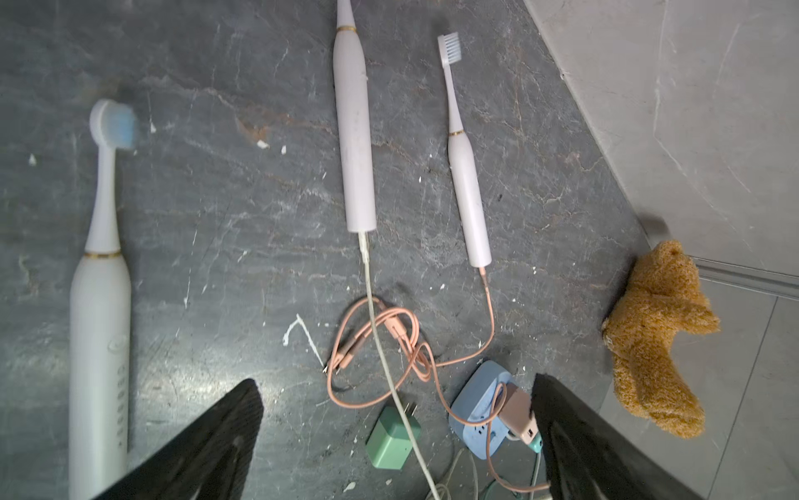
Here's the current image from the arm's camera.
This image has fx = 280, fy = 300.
Q1. In a horizontally flipped copy of this photo, is the blue power strip at (473, 416) to the right or left of the blue-bristled toothbrush at (99, 311)?
A1. Left

Q2. If I slice the image with a vertical cut through the gripper, which piece, right or left, would not contain the blue power strip at (473, 416)?
A2. Left

Q3. Would it be correct to say the blue power strip at (473, 416) sits farther from the lens than the blue-bristled toothbrush at (99, 311)?
A3. Yes

